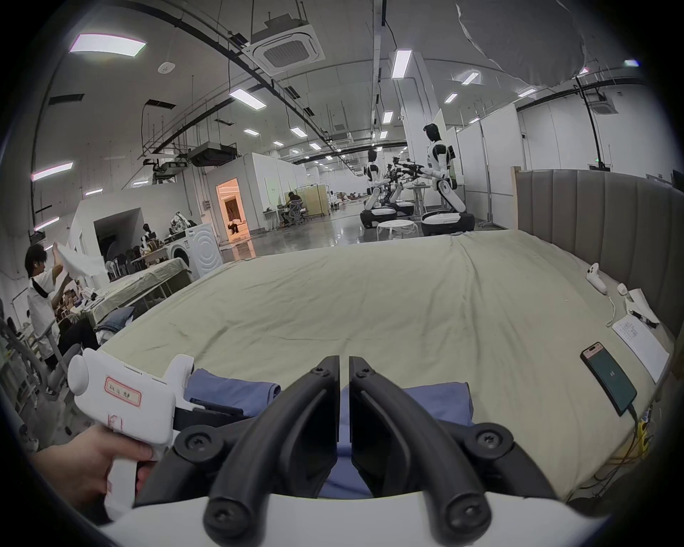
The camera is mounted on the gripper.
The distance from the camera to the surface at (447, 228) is 2248 millimeters.
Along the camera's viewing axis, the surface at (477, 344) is 295 millimeters out.
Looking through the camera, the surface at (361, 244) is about 1102 millimeters away.
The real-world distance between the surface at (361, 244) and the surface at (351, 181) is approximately 7371 millimeters.
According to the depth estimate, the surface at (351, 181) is 7557 millimeters from the camera.
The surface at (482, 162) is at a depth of 2523 millimeters.
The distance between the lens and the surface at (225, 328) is 482 millimeters.
